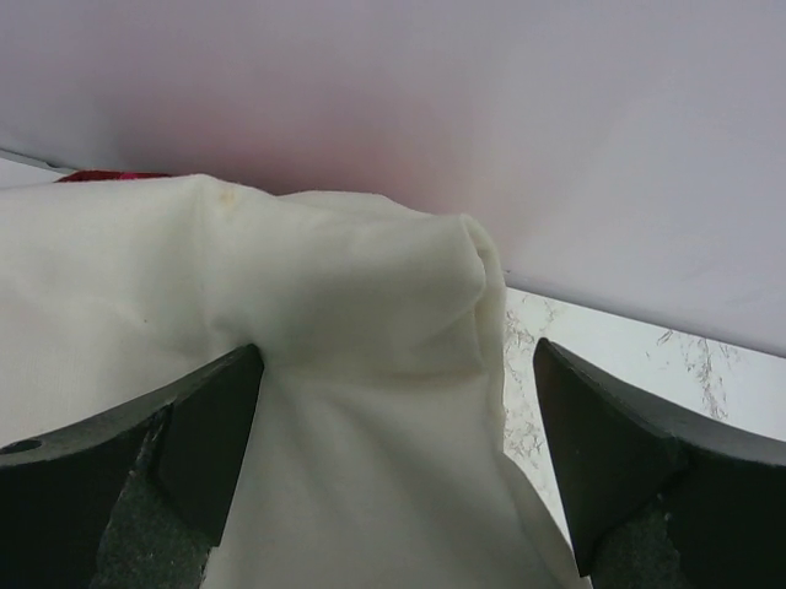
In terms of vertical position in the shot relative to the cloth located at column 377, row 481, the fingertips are further up.
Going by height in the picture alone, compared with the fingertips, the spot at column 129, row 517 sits lower.
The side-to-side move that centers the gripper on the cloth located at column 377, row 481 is 5 mm left.
